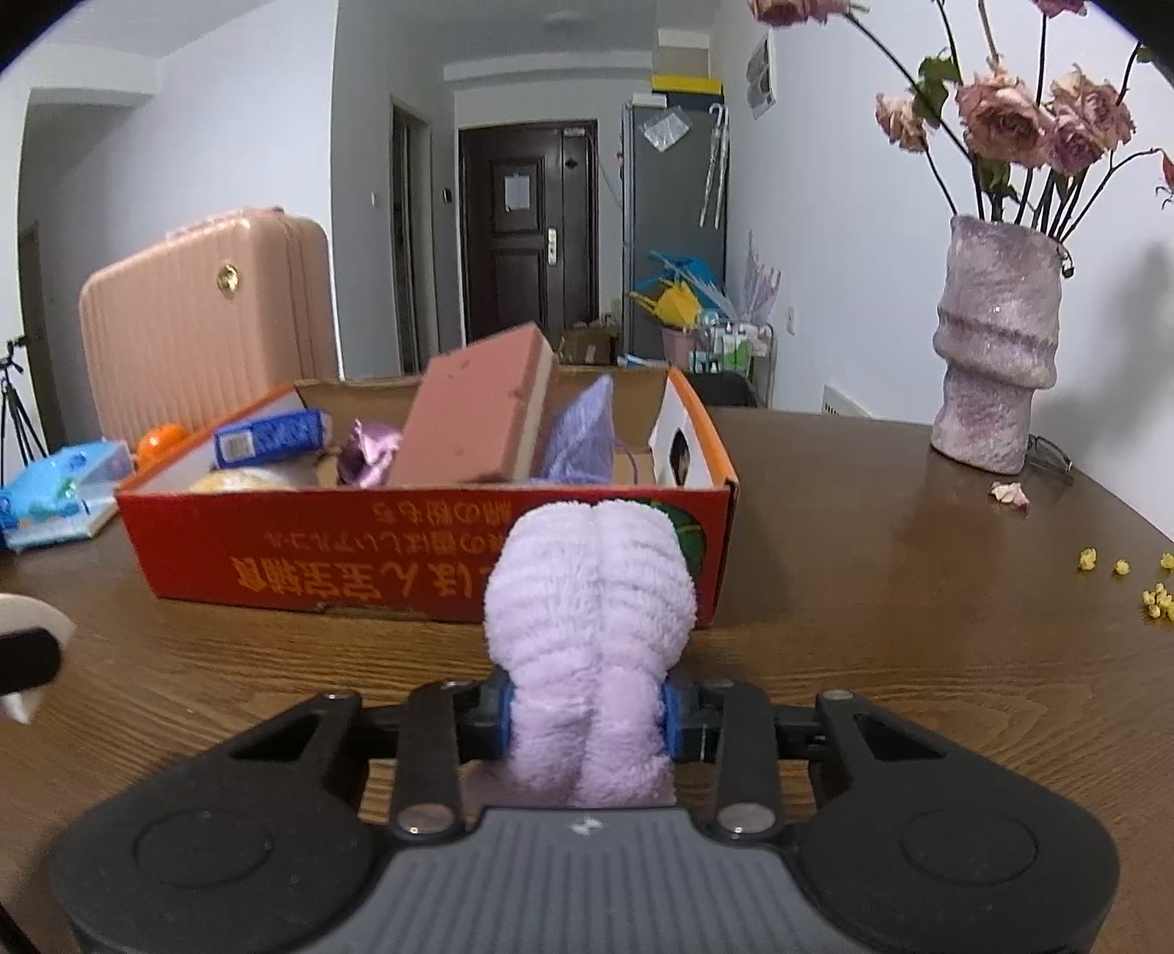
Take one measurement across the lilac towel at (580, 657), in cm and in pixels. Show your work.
Actual size ≈ 4.0 cm
Endpoints: (489, 648), (669, 667)
Apparent size = sqrt((669 - 489)^2 + (667 - 648)^2) = 181 px
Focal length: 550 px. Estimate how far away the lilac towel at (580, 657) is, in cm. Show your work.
Distance = focal length * actual size / apparent size = 550 * 4.0 / 181 = 12.2 cm
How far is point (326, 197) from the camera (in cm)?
206.9
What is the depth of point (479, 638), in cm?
23.4
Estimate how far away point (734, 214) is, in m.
2.34
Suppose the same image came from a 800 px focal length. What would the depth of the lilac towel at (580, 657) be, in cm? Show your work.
Distance = focal length * actual size / apparent size = 800 * 4.0 / 181 = 17.7 cm
